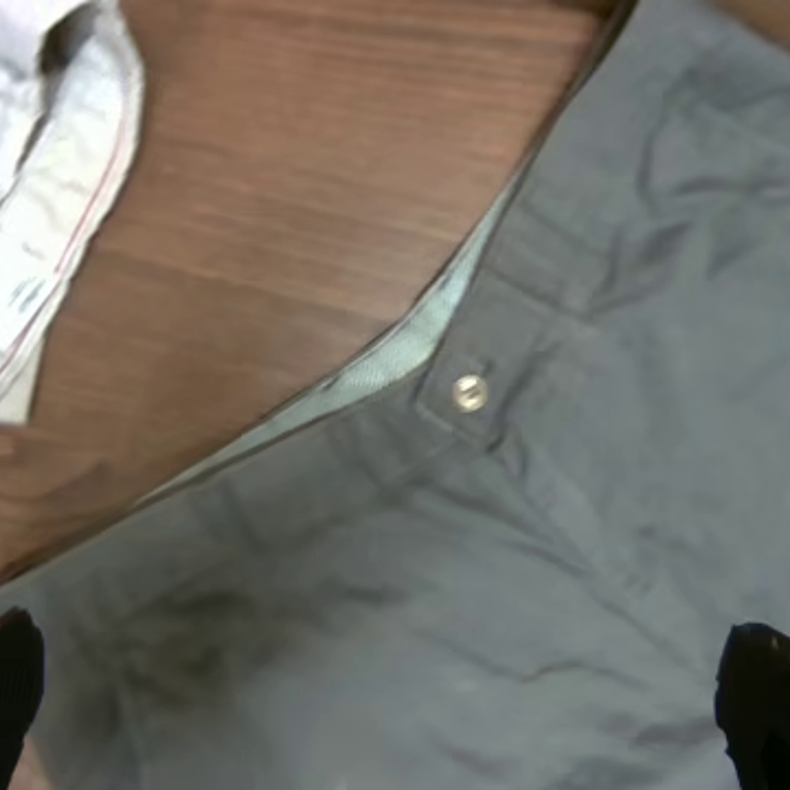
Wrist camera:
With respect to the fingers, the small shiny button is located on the right.
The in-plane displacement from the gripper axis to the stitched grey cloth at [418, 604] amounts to 1.6cm to the right and 15.3cm down.
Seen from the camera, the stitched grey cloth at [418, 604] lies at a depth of 32.2cm.
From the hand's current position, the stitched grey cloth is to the right.
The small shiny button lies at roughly 32.6cm from the camera.
